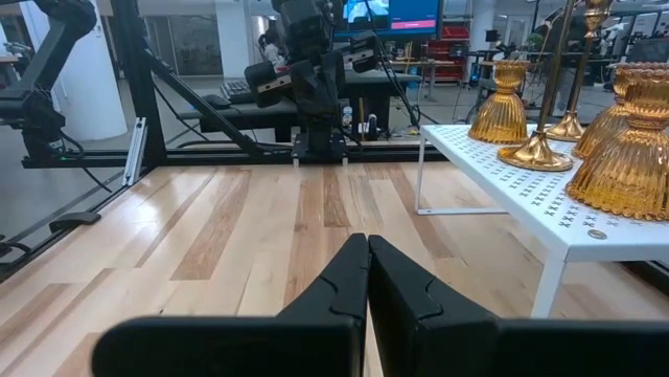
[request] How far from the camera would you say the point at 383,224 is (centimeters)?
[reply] 49.0
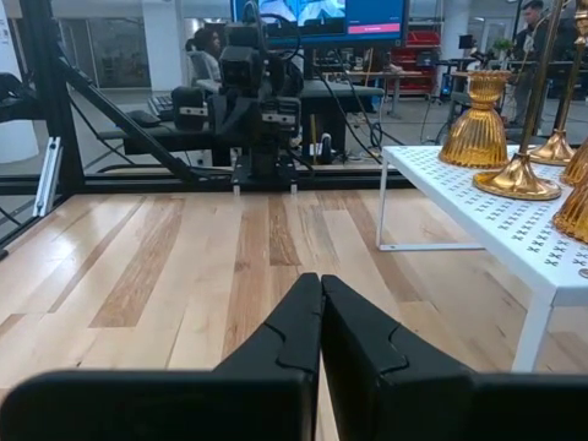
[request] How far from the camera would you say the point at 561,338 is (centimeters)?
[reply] 36.6
